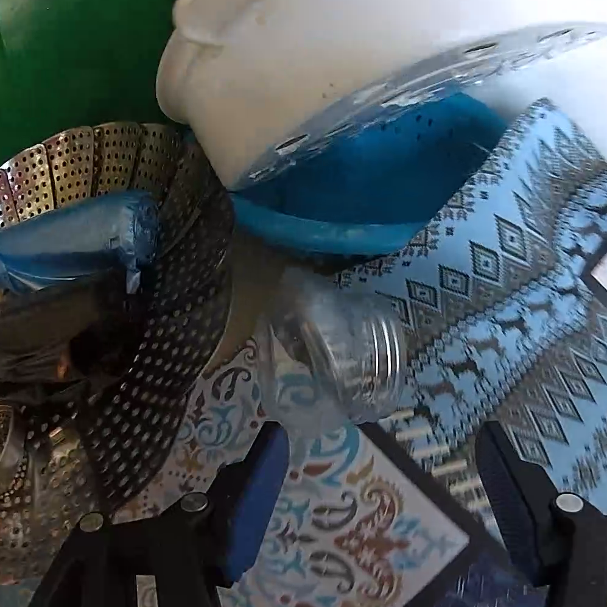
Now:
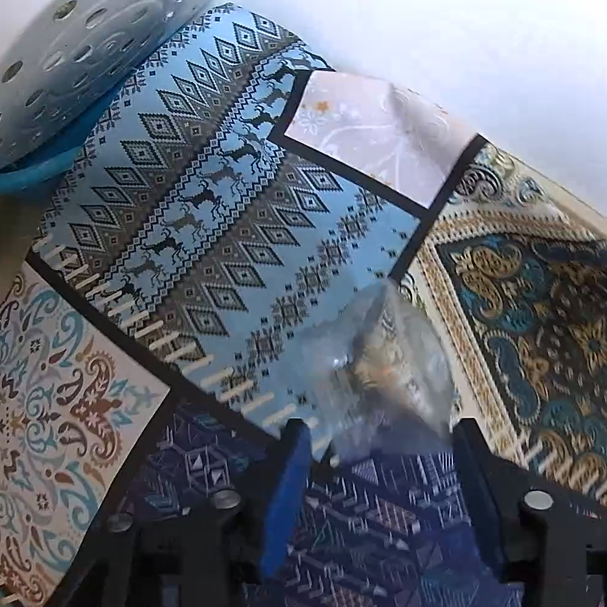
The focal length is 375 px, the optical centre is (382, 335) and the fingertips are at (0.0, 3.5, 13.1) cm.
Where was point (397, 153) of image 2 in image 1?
out of view
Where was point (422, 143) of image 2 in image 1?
out of view
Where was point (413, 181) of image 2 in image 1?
out of view
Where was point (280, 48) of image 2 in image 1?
[596, 174]
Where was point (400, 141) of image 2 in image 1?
out of view
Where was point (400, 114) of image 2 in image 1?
out of view
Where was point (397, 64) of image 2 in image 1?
out of view
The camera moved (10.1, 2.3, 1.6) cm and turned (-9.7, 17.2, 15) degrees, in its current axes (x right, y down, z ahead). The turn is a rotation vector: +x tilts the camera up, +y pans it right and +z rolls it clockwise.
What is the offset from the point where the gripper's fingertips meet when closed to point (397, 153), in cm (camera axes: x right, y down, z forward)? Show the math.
Same point in image 1: out of view, so can't triangulate
Estimated depth ≈ 18.2 cm
Right of the camera ≈ 0.8 cm
Down from the camera ≈ -9.6 cm
From the fingertips = (right, down, depth) - fingertips = (0.8, -9.6, 18.2) - (0.0, 3.5, 13.1) = (0.8, -13.1, 5.1) cm
Is that point where the fingertips would close? no
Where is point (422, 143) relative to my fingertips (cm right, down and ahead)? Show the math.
Same point in image 1: out of view, so can't triangulate
Estimated depth ≈ 17.8 cm
Right of the camera ≈ 2.1 cm
Down from the camera ≈ -10.1 cm
From the fingertips = (right, down, depth) - fingertips = (2.1, -10.1, 17.8) - (0.0, 3.5, 13.1) = (2.1, -13.6, 4.7) cm
Is that point where the fingertips would close? no
